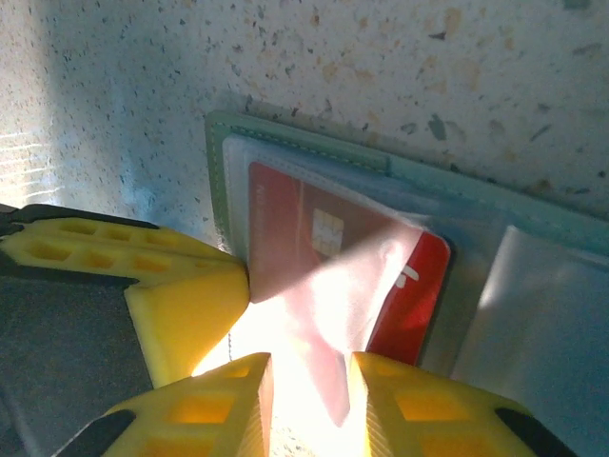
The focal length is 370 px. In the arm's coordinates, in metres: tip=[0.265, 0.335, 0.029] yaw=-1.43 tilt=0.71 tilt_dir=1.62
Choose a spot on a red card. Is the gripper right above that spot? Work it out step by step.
Red card: pixel (284, 219)
Going straight down, the gripper lands at: (335, 350)
Error right in the image ~ -0.015 m
Error up in the image ~ 0.033 m
Image right, in the arm's axes = (cos(yaw), sin(yaw)) = (cos(-1.43), sin(-1.43)) = (0.140, -0.990)
Image up, in the arm's axes = (-sin(yaw), cos(yaw)) = (0.990, 0.140)
Move = error right * image right + error up * image up = -0.015 * (0.140, -0.990) + 0.033 * (0.990, 0.140) = (0.031, 0.019) m
Goal = tip + move = (0.265, 0.335) + (0.031, 0.019) = (0.296, 0.354) m
Length of the move = sqrt(0.031**2 + 0.019**2) = 0.036 m
Lined up (within 0.02 m)? 0.036 >= 0.02, so no
